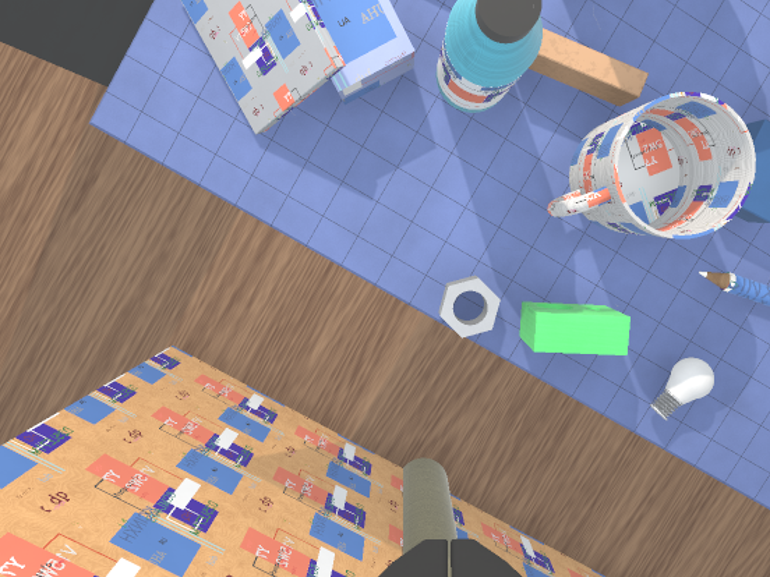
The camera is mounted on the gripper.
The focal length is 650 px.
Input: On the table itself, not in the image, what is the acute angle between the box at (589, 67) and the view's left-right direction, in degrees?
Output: 21
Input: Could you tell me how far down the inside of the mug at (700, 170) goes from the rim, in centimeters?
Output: 9.8
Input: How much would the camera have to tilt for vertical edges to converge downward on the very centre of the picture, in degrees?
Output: 7
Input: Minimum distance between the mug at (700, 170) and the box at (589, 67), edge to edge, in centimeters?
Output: 0.8
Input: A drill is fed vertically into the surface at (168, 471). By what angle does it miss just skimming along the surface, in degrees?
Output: 0
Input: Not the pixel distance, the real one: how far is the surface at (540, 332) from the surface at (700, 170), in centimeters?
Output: 15.5
